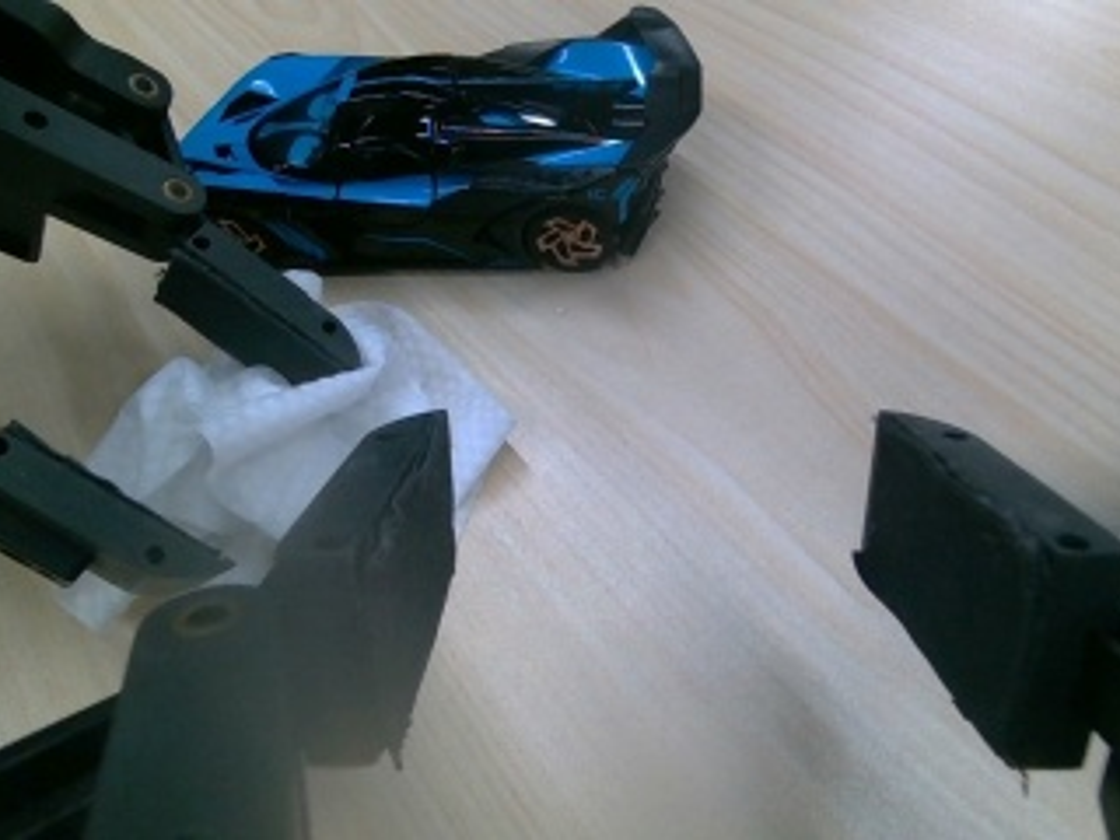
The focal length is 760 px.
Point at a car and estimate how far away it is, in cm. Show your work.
Pixel: (477, 162)
Edges: (433, 56), (461, 264)
Apparent size = √((461 - 433)² + (264 - 56)²) = 210 px
True size ≈ 5.5 cm
Depth = focal length · true size / apparent size = 760 · 5.5 / 210 = 19.9 cm
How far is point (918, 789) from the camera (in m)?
0.127
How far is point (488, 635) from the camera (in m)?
0.148
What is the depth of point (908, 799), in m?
0.126
